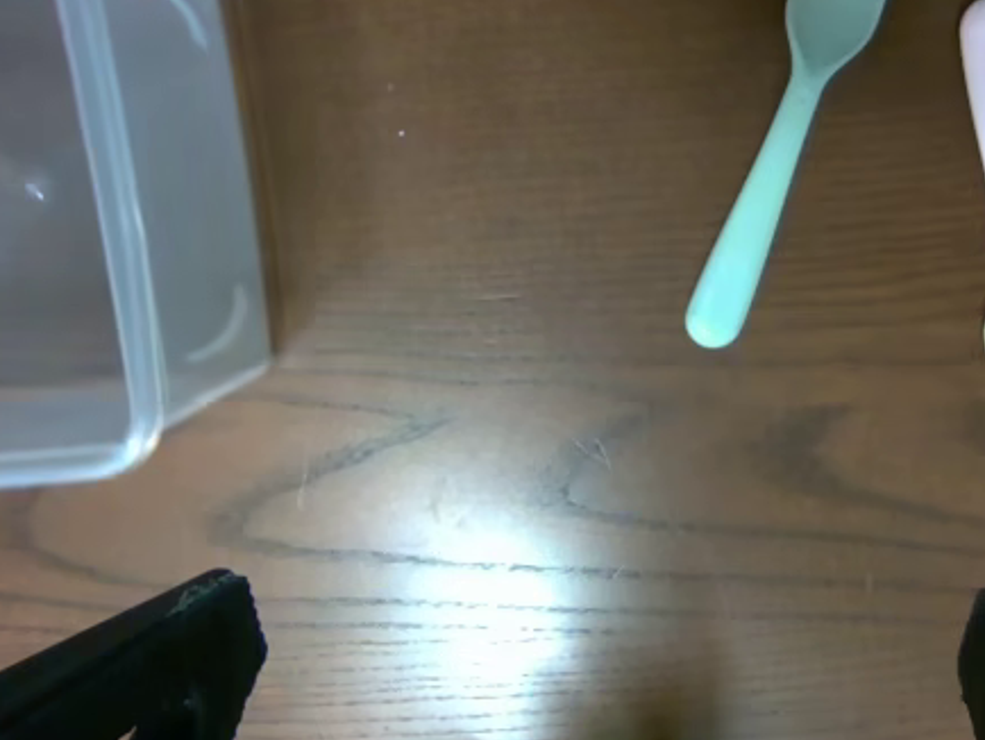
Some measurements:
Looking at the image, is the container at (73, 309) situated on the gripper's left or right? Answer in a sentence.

Compared with the jaws, the container at (73, 309) is off to the left.

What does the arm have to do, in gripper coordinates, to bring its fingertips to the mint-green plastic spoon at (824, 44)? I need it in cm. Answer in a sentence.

The fingertips will meet the mint-green plastic spoon at (824, 44) after a gripper-frame move of 7.9 cm to the right, 6.9 cm up and 21.5 cm forward.

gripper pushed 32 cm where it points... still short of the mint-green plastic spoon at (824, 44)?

No

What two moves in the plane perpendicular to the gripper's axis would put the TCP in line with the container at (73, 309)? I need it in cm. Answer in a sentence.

To line the gripper up with the container at (73, 309) in its own frame, it should move 21.3 cm to the left and 2.8 cm down.

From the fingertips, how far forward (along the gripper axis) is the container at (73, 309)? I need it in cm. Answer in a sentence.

The approach-axis offset between the TCP and the container at (73, 309) is 20.4 cm.

